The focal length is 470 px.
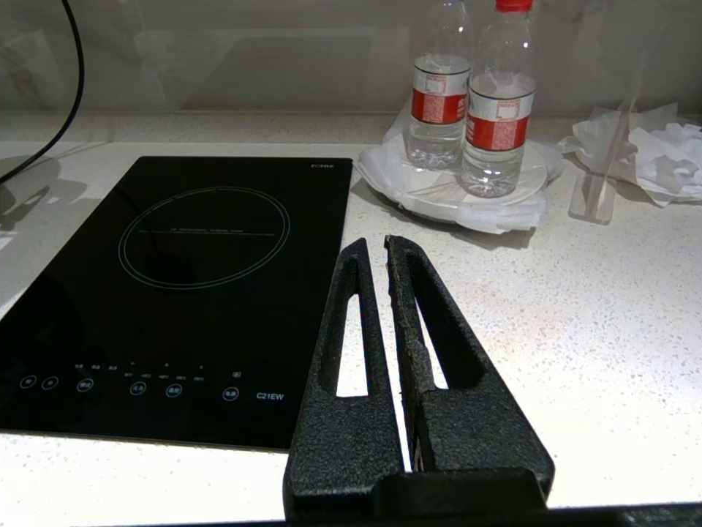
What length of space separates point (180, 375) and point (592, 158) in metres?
0.545

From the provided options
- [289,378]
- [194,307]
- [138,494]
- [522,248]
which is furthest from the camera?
[522,248]

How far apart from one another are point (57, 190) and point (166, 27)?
0.840 feet

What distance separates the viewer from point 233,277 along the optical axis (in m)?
0.467

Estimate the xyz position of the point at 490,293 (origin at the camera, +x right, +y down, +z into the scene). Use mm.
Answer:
(131, 28, 451)

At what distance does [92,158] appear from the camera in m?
0.672

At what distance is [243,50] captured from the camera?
62.8cm

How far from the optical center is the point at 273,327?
416 millimetres

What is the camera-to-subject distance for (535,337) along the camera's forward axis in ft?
1.344

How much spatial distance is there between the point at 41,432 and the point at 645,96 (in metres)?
0.767

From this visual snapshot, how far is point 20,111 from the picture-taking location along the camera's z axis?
70.7 cm

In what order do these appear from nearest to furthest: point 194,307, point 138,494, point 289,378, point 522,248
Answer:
point 138,494 → point 289,378 → point 194,307 → point 522,248

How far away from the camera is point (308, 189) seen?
1.923 feet

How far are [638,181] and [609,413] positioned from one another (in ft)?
1.031

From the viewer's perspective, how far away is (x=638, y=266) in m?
0.474

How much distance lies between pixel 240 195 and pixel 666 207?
50.2cm

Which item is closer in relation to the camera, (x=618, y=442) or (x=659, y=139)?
(x=618, y=442)

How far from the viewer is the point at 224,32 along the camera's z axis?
61.4 cm

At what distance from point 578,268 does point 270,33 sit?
46.9 cm

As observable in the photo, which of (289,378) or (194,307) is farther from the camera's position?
(194,307)

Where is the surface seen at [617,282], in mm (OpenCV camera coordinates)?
(257, 18, 458)

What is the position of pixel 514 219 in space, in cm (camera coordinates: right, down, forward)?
(16.2, -4.3, 47.4)

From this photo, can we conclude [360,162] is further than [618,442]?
Yes
